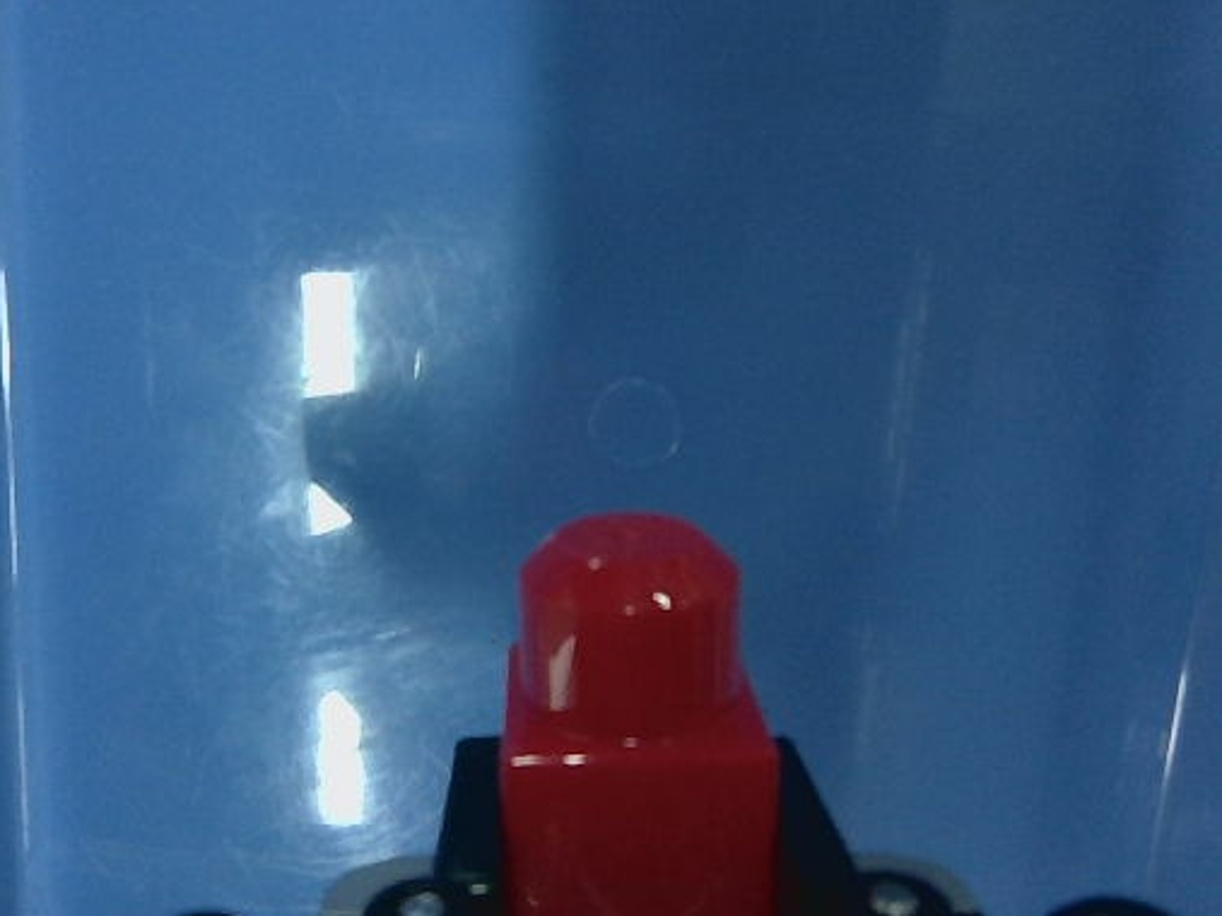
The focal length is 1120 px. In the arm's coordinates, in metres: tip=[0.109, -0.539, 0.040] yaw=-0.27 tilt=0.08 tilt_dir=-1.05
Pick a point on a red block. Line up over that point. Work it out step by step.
Red block: pixel (639, 755)
Where the gripper would land: (623, 805)
Offset right in the image ≈ -0.001 m
Offset up in the image ≈ 0.024 m
Image right, in the arm's axes = (cos(yaw), sin(yaw)) = (cos(-0.27), sin(-0.27)) = (0.964, -0.267)
Image up, in the arm's axes = (-sin(yaw), cos(yaw)) = (0.267, 0.964)
Move = offset right × image right + offset up × image up = -0.001 × (0.964, -0.267) + 0.024 × (0.267, 0.964) = (0.005, 0.023) m
New position = tip + move = (0.109, -0.539) + (0.005, 0.023) = (0.114, -0.516) m
Distance to move = √(0.005² + 0.023²) = 0.024 m
Lined up to begin with (within 0.02 m)? 0.024 ≥ 0.02, so no
